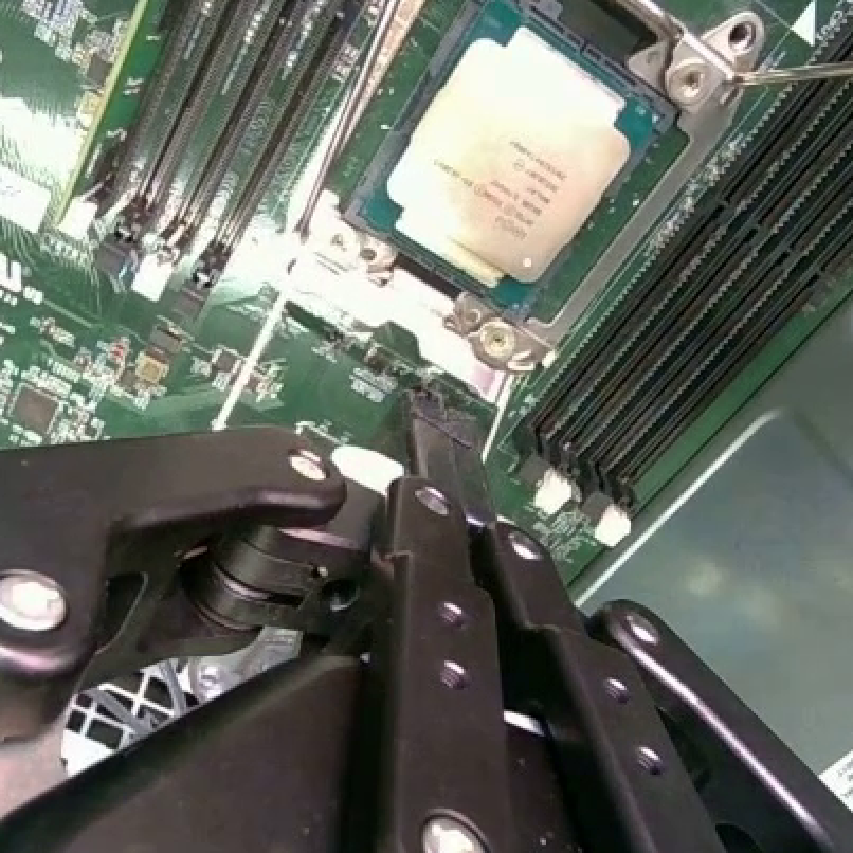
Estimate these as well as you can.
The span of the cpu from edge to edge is 43 mm.
